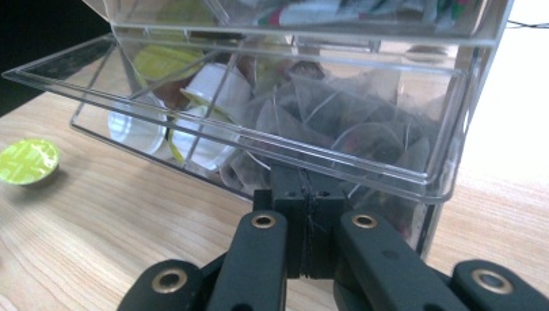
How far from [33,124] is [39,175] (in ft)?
0.62

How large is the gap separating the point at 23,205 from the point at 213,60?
0.25 metres

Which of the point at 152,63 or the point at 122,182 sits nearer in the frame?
the point at 152,63

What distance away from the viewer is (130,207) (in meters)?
0.26

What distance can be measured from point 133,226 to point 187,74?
0.14 metres

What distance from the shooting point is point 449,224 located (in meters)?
0.20

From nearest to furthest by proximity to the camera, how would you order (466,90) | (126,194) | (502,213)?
(466,90)
(502,213)
(126,194)

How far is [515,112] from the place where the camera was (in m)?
0.27

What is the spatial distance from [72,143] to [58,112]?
0.11 meters

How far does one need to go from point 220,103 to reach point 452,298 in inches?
6.81

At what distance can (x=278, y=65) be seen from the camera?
20.1cm

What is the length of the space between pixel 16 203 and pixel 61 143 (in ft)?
0.31

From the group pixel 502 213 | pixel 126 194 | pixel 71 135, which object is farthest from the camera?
pixel 71 135

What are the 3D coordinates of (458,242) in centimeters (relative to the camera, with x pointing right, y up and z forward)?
(11.9, -5.6, 19.0)

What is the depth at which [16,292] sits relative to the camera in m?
0.22

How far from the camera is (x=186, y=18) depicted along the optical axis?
7.64 inches

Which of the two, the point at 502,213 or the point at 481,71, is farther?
the point at 502,213

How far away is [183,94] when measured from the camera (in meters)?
0.21

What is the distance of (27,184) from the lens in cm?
27.3

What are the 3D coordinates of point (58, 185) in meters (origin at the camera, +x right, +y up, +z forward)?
(-0.225, -0.031, 0.302)

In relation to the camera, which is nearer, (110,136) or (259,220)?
(259,220)

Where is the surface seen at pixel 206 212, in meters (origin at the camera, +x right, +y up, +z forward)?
(-0.056, -0.047, 0.243)

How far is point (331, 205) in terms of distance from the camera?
0.259 ft
